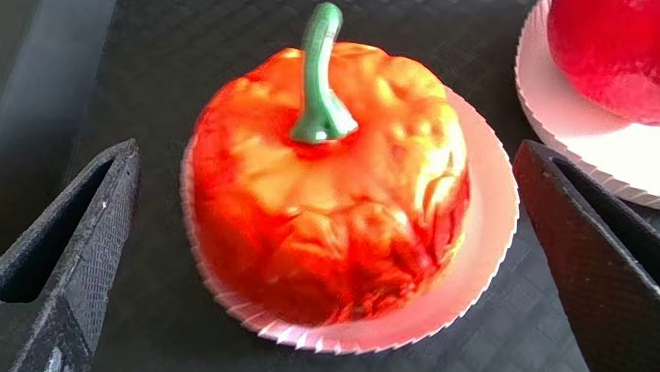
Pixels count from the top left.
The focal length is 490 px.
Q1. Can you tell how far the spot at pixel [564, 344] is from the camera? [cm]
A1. It's roughly 15.2 centimeters from the lens.

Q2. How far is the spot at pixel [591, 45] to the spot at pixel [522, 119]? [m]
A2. Just about 0.038 meters.

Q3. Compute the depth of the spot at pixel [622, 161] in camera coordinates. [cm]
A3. Looks like 17.3 centimeters.

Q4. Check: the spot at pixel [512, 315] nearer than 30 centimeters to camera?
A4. Yes

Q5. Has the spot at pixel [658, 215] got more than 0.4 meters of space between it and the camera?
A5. No

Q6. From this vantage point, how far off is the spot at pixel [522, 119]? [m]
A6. Maybe 0.193 meters.

